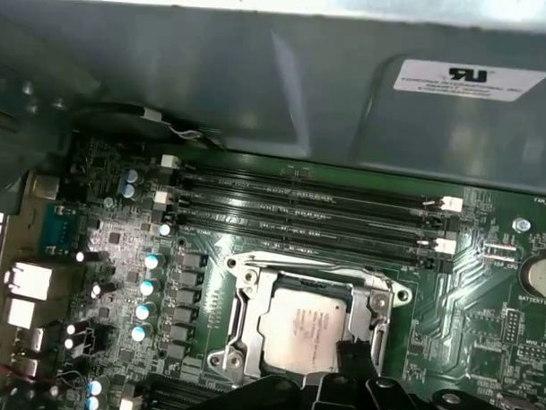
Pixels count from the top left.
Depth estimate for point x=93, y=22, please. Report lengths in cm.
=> 9
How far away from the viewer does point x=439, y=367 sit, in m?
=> 0.18
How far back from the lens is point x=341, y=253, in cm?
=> 19
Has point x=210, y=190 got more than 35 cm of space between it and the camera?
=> Nope.
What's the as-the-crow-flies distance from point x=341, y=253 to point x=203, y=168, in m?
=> 0.09
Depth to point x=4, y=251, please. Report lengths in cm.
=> 18
